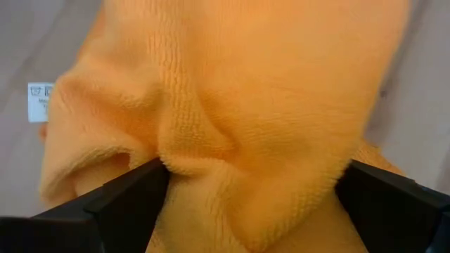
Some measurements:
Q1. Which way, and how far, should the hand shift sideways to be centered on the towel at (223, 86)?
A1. left 1.1 centimeters

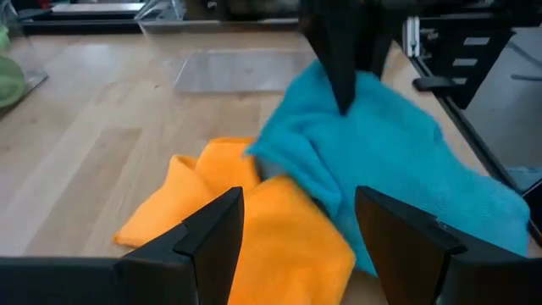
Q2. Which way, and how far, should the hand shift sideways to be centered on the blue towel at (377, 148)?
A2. right 5.6 centimeters

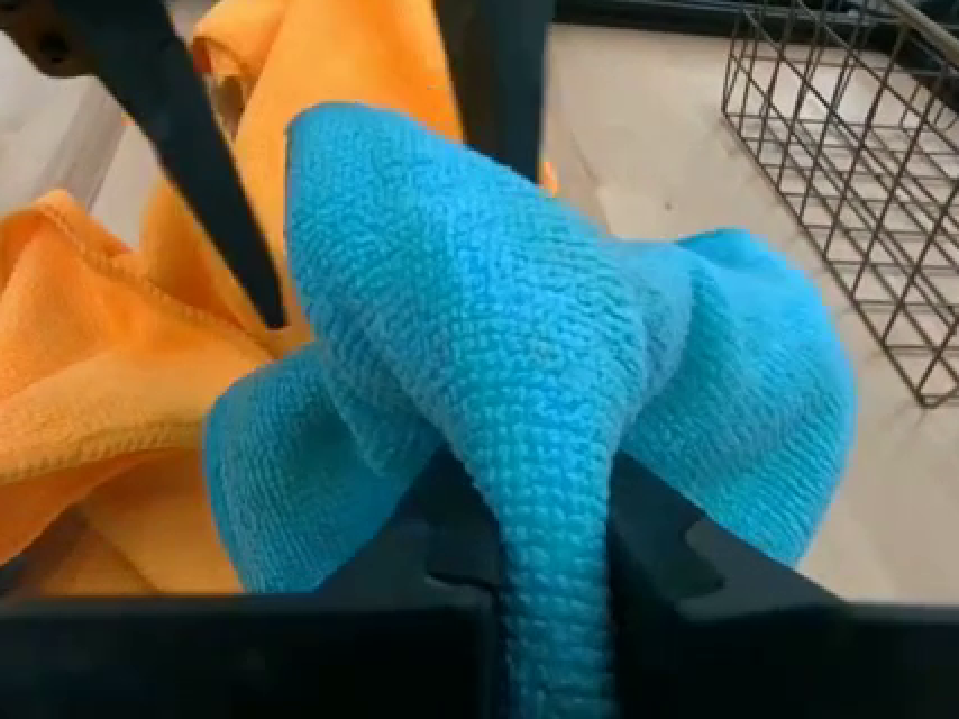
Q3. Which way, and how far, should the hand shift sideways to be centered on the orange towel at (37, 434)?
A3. left 10.4 centimeters

